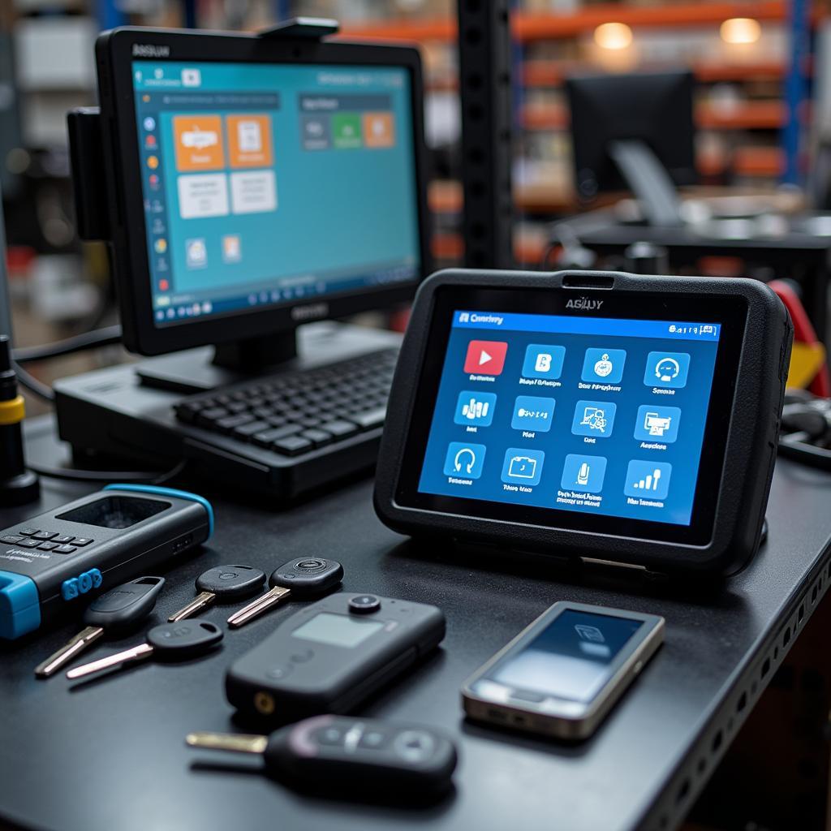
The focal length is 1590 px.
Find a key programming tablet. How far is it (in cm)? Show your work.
Location: (589, 415)
Edge pixels: (393, 415), (779, 411)
Size in pixels = sqrt((779 - 393)**2 + (415 - 411)**2) = 386 px
Actual size ~ 25.7 cm
Depth = focal length * actual size / size in pixels = 1590 * 25.7 / 386 = 105.9 cm
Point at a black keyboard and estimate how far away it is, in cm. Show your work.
Location: (299, 406)
Edge pixels: (180, 420), (388, 390)
Size in pixels = sqrt((388 - 180)**2 + (420 - 390)**2) = 210 px
Actual size ~ 16.8 cm
Depth = focal length * actual size / size in pixels = 1590 * 16.8 / 210 = 127.2 cm
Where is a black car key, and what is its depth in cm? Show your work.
Location: (347, 755)
Edge pixels: (187, 740), (454, 763)
Size in pixels = sqrt((454 - 187)**2 + (763 - 740)**2) = 268 px
Actual size ~ 14.1 cm
Depth = focal length * actual size / size in pixels = 1590 * 14.1 / 268 = 83.7 cm
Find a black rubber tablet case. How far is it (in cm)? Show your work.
Location: (567, 542)
Edge pixels: (381, 442), (777, 422)
Size in pixels = sqrt((777 - 381)**2 + (442 - 422)**2) = 397 px
Actual size ~ 25.5 cm
Depth = focal length * actual size / size in pixels = 1590 * 25.5 / 397 = 102.1 cm
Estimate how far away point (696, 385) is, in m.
1.037
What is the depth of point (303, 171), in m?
1.392
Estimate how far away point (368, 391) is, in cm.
133.1
